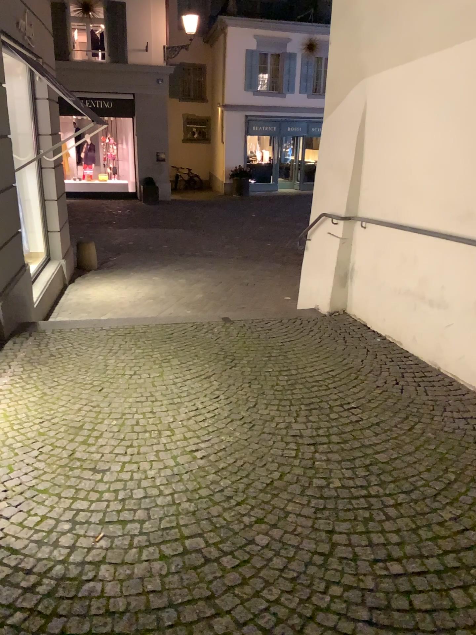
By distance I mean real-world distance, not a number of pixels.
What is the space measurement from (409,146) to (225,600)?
312 centimetres

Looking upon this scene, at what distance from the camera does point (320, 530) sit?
1.90 m

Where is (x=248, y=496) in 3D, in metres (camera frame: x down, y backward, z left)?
(0.74, -2.10, -0.04)

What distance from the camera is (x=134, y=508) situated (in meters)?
1.99

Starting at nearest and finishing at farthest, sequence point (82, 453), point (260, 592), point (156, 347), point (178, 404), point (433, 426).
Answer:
1. point (260, 592)
2. point (82, 453)
3. point (433, 426)
4. point (178, 404)
5. point (156, 347)

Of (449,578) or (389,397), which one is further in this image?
(389,397)

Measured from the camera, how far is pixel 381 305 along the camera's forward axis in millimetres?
4105

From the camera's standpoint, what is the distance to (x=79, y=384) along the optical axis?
3.15 metres

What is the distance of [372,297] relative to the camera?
4.26m

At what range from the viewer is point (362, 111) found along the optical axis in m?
4.31

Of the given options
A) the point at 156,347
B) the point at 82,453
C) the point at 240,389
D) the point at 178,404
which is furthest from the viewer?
the point at 156,347

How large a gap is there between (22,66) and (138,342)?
8.84 feet

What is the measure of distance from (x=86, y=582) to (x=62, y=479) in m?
0.61

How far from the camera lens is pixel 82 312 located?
15.1 ft

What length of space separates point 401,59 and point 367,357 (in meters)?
2.10

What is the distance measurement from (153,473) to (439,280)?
2.17 meters

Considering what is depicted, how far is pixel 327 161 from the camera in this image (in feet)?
16.0

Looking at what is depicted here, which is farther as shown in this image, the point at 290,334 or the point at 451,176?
the point at 290,334

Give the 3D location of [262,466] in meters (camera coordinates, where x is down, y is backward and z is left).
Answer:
(0.69, -2.33, -0.11)

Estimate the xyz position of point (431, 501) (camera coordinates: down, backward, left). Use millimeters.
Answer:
(759, -2088, -774)

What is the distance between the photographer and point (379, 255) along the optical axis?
4.12 m

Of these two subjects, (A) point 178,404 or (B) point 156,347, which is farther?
(B) point 156,347

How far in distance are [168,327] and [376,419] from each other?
81.3 inches
